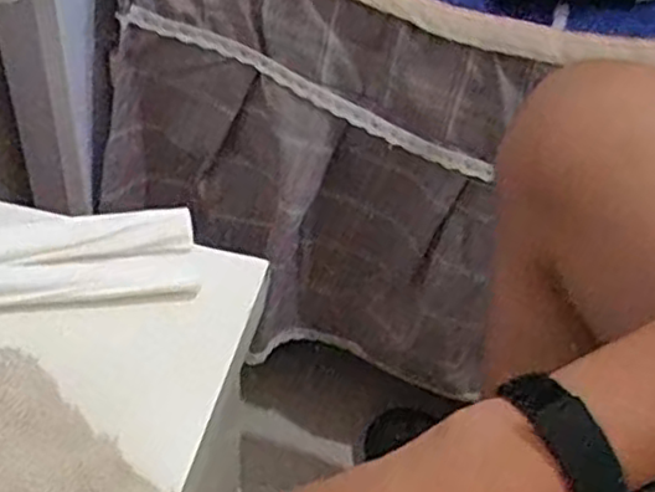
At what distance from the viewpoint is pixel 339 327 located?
79.7cm

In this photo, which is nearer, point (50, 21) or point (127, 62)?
point (50, 21)

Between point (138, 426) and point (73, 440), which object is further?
point (138, 426)

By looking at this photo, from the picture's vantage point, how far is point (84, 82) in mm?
615

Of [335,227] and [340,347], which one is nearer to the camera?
[335,227]

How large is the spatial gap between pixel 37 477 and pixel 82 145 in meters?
0.409

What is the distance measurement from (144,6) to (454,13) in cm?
22.6

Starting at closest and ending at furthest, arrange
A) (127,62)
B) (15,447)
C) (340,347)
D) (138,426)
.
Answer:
(15,447) < (138,426) < (127,62) < (340,347)

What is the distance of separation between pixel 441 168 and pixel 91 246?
327mm

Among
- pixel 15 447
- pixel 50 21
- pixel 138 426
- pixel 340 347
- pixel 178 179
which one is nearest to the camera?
pixel 15 447

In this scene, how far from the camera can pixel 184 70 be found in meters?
0.632

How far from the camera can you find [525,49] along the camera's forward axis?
574mm

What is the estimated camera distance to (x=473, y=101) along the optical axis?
60.1 centimetres

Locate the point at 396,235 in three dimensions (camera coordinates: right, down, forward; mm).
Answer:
(60, -9, 708)

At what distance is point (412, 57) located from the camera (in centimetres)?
59.4

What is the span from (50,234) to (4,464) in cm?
13.9

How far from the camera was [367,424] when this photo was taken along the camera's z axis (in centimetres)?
87.3

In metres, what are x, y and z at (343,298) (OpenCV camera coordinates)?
(0.015, 0.051, 0.776)

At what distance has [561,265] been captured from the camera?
474 millimetres

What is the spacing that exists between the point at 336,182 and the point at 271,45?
0.133 metres

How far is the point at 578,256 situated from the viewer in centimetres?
46.3

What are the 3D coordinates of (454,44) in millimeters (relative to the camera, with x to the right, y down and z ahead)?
(91, -144, 580)

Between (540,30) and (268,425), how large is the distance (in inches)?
19.92
